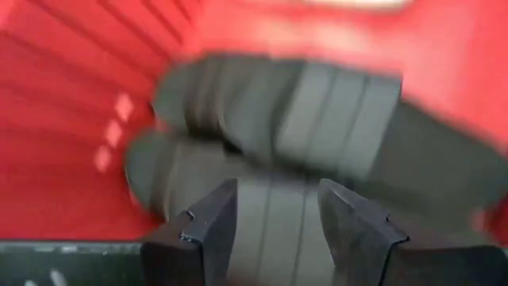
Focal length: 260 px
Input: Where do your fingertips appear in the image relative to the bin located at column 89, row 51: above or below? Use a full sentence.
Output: The fingertips appear below the bin located at column 89, row 51 in the image.
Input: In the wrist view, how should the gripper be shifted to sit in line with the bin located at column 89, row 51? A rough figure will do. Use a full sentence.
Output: The in-plane displacement between the gripper axis and the bin amounts to 15 centimeters to the left and 6 centimeters up.
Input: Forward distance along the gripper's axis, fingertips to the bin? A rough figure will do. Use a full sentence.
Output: The approach-axis offset between the TCP and the bin is 14 centimeters.
